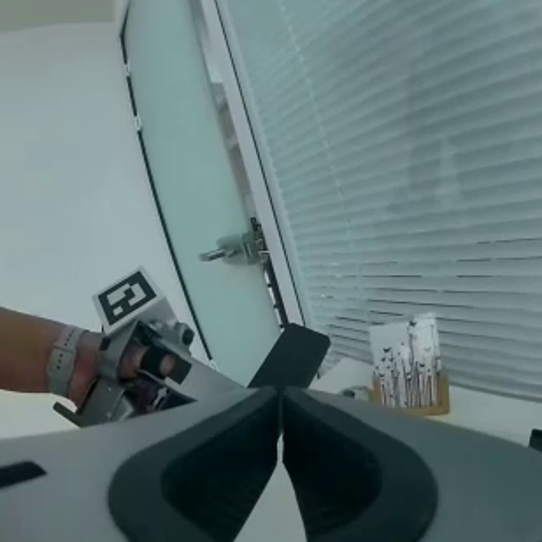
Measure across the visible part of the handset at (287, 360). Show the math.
Actual size ~ 4.5 cm
Opposite edges: (271, 350), (314, 377)
Size in the image = sqrt((314 - 271)**2 + (377 - 350)**2) = 51 px
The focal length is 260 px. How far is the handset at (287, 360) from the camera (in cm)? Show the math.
Distance = focal length * actual size / size in the image = 260 * 4.5 / 51 = 22.9 cm
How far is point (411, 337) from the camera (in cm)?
32.5
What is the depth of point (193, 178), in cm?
79.5
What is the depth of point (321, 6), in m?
0.334
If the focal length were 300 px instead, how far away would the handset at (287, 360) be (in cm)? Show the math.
Distance = focal length * actual size / size in the image = 300 * 4.5 / 51 = 26.5 cm
